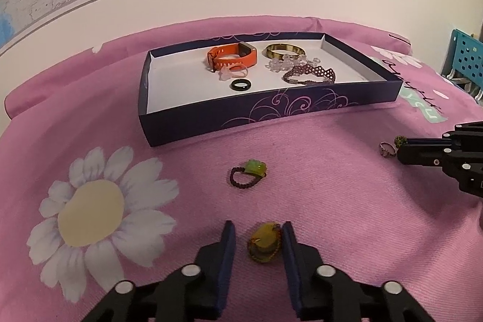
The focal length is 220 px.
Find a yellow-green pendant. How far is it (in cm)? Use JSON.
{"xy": [263, 243], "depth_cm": 11.4}
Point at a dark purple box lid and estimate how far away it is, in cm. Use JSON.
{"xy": [240, 116], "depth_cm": 18.4}
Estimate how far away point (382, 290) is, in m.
0.06
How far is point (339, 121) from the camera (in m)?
0.20
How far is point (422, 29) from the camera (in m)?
0.45
